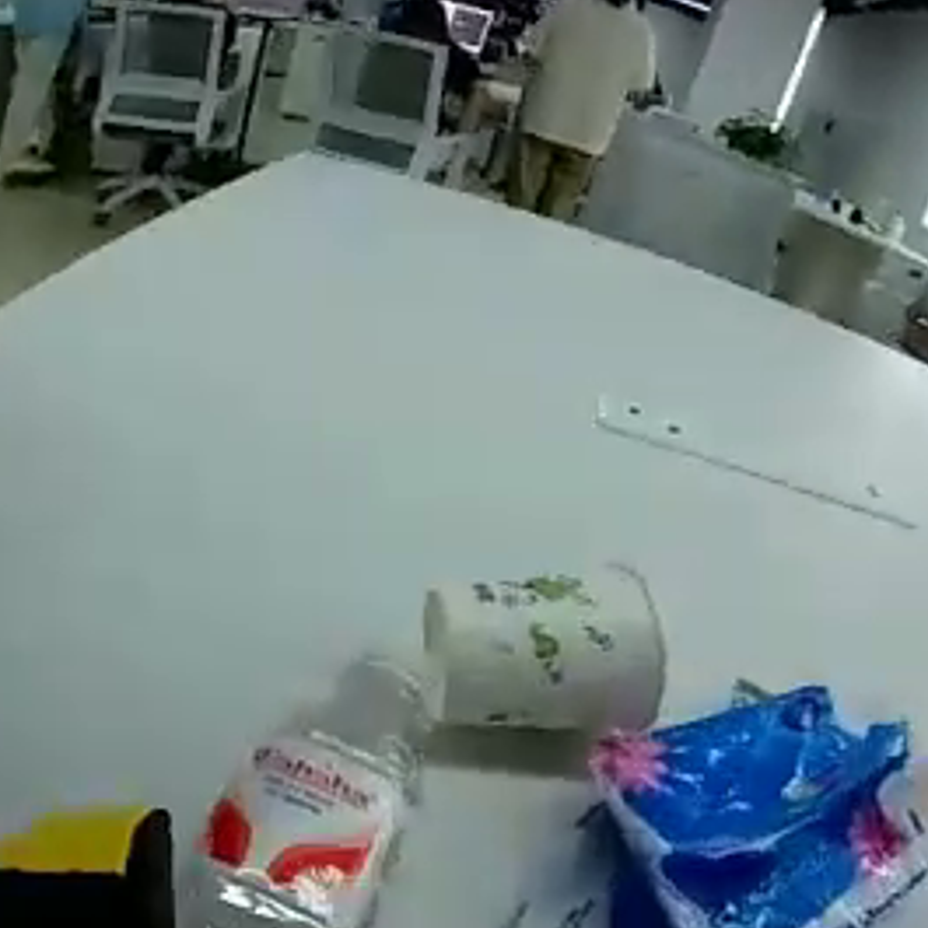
<question>Okay, the bottle seen at 274,887 versus the wipes pack seen at 719,898: which one's closer to the camera?</question>
<answer>the bottle</answer>
<question>gripper aperture needed for the cup seen at 544,646 (inches)?</question>
<answer>2.2 inches</answer>
<question>Measure the cup seen at 544,646 for me, longest side. Use inches.</question>
<answer>3.4 inches</answer>
<question>Camera-wise, the cup seen at 544,646 or the tabletop seen at 292,358, which is closer?</question>
<answer>the cup</answer>
